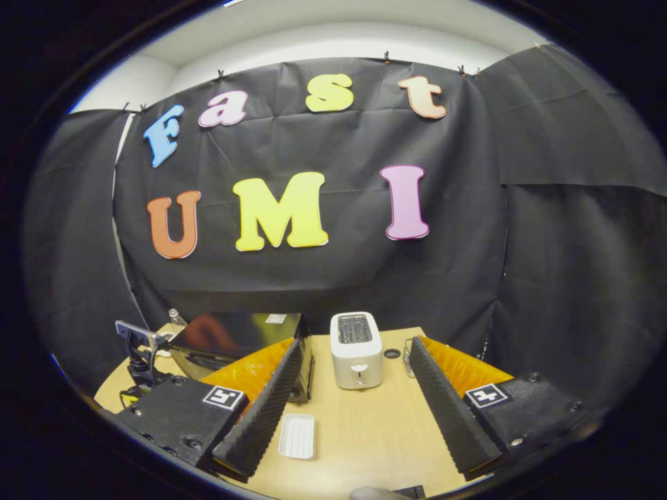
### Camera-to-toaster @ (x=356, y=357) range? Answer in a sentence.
The camera sees the toaster @ (x=356, y=357) at a depth of 0.432 m.

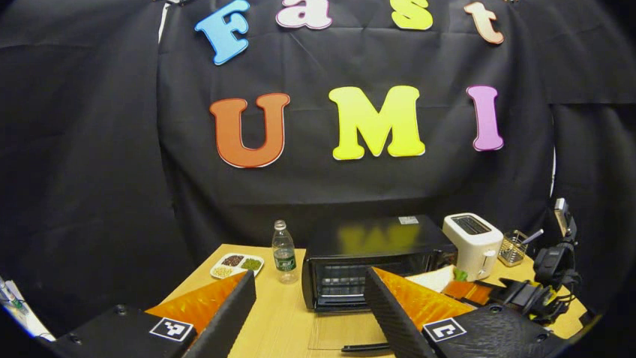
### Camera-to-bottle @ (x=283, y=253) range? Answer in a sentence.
The camera sees the bottle @ (x=283, y=253) at a depth of 0.609 m.

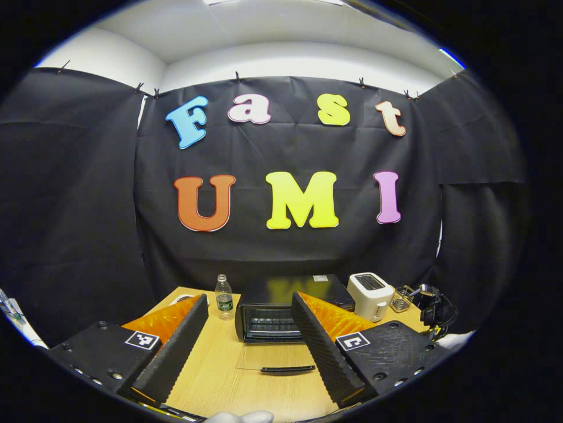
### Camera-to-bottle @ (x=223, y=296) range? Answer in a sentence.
The camera sees the bottle @ (x=223, y=296) at a depth of 0.561 m.

